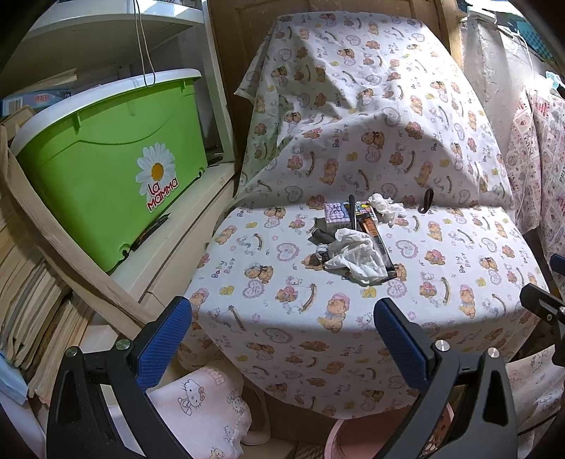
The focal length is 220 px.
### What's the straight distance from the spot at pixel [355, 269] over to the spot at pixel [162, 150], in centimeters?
38.6 centimeters

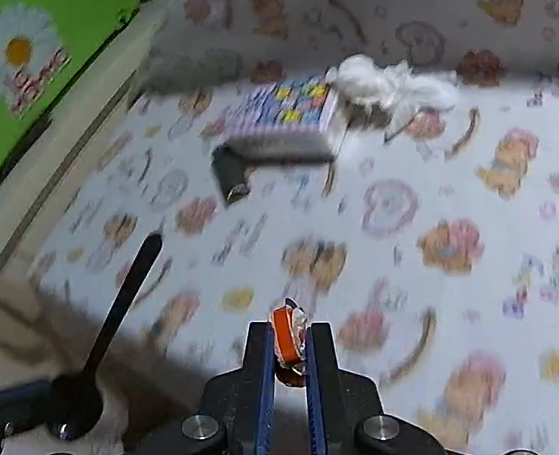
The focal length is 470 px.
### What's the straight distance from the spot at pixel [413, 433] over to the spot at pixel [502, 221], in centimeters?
16.2 centimeters

